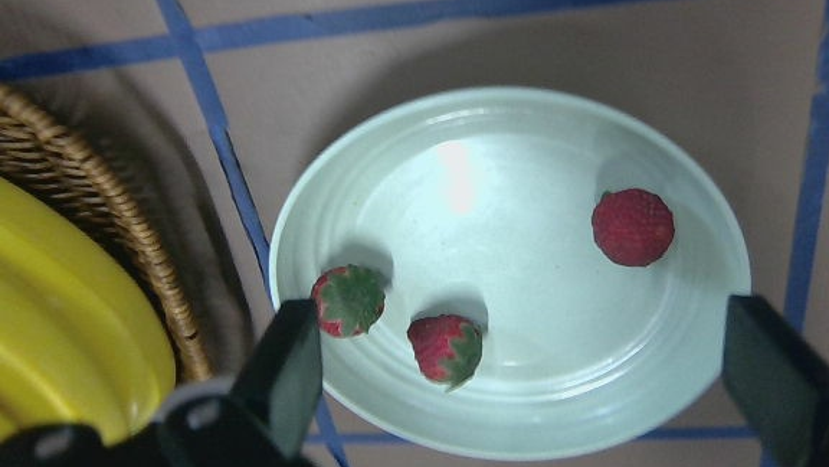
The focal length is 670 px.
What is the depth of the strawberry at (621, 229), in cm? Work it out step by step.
True size ≈ 3.1 cm
Edge pixels: (593, 233), (673, 222)
Size in pixels = √((673 - 593)² + (233 - 222)²) = 81 px
Distance = focal length · true size / size in pixels = 670 · 3.1 / 81 = 25.6 cm
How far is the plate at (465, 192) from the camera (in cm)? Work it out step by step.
True size ≈ 19.2 cm
Edge pixels: (269, 273), (749, 273)
Size in pixels = 749 - 269 = 480 px
Distance = focal length · true size / size in pixels = 670 · 19.2 / 480 = 26.8 cm
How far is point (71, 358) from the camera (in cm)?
26.1
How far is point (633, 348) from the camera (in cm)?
30.6
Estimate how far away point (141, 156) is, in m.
0.284
